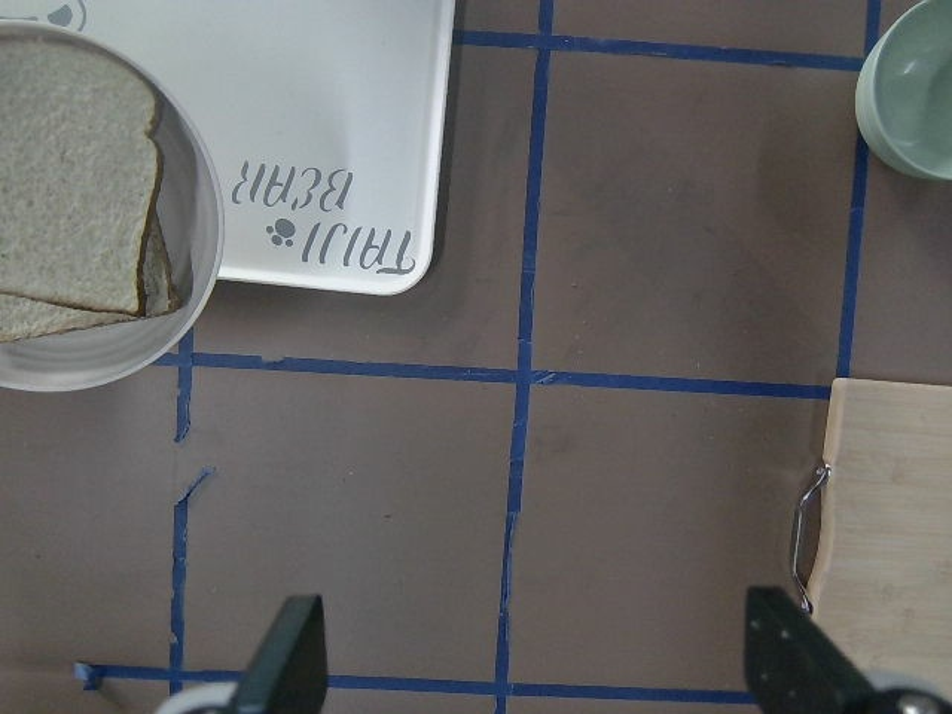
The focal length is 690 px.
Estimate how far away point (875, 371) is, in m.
0.51
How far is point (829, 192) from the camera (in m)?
0.50
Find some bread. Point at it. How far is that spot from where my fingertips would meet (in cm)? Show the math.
Where the fingertips would meet: at (529, 606), depth ≈ 16.0 cm
Bread: at (81, 170), depth ≈ 33.6 cm
Forward = object depth - fingertip depth = 33.6 - 16.0 = 17.6 cm
Right of the fingertips ≈ -20.6 cm
Down from the fingertips ≈ -14.9 cm
Straight-line distance = √(forward² + right² + down²) = √(17.6² + (-20.6)² + (-14.9)²) = 30.9 cm
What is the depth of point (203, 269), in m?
0.38
